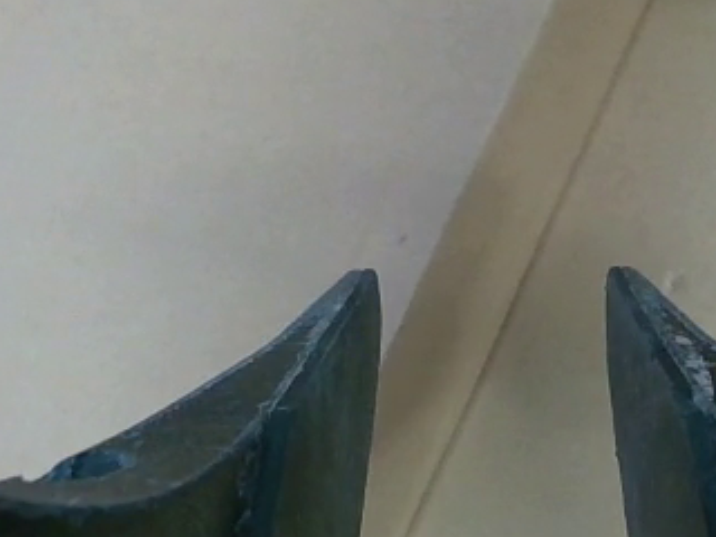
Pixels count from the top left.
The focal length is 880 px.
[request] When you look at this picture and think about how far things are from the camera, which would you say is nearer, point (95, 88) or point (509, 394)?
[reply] Checking point (95, 88) against point (509, 394), the one with less depth is point (509, 394).
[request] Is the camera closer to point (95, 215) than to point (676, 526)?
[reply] no
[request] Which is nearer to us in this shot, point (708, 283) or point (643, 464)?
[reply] Depth-wise, of point (708, 283) and point (643, 464), the nearer is point (643, 464).
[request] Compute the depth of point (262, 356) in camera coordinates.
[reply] The estimated depth of point (262, 356) from the camera is 11.0cm.
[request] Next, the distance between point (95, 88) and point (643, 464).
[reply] The 3D distance between point (95, 88) and point (643, 464) comes to 20.8cm.
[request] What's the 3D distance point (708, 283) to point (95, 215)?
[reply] Measured in 3D, the distance from point (708, 283) to point (95, 215) is 17.4cm.
